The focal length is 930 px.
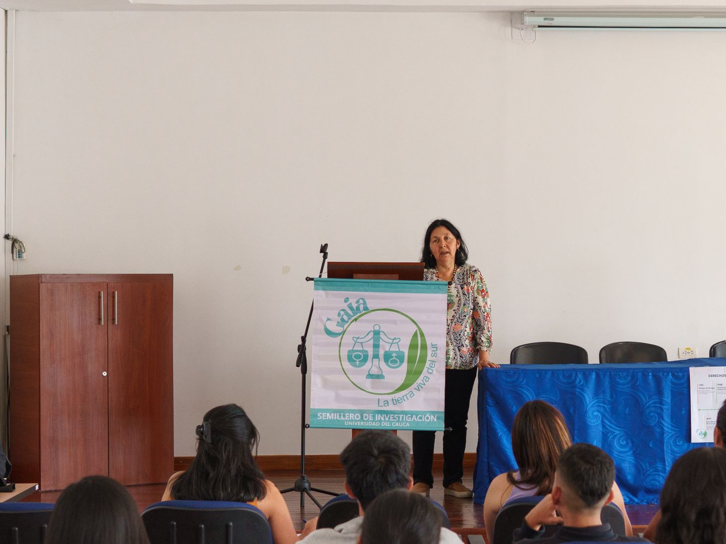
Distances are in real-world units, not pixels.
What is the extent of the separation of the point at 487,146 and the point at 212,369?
2591mm

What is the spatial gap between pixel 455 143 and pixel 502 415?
2573mm

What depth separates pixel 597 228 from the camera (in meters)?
6.83

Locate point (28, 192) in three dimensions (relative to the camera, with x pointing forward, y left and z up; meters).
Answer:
(6.97, 2.39, 0.57)

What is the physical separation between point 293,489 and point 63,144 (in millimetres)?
3127

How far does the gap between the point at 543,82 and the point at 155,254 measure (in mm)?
3098

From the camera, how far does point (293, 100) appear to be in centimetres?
688

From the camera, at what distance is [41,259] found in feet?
23.0

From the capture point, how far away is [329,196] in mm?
6881

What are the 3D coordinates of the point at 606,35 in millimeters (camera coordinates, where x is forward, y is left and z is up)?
(6781, -1798, 1747)

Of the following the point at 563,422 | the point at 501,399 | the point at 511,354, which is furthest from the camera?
the point at 511,354

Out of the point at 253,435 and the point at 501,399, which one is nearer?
the point at 253,435

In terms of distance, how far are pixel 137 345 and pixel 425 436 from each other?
7.04 feet

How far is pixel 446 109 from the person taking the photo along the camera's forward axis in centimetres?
683

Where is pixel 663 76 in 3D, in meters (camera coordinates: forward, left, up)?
(6.77, -2.23, 1.46)

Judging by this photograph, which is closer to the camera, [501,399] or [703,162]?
[501,399]

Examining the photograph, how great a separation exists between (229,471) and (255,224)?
381 cm

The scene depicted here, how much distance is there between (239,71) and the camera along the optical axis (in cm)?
689

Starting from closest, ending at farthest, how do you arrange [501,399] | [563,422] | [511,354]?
[563,422]
[501,399]
[511,354]

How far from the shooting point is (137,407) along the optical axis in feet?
21.2

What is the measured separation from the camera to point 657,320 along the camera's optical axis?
6.80 metres

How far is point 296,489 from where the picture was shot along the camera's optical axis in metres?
5.48

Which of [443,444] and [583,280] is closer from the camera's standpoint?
[443,444]
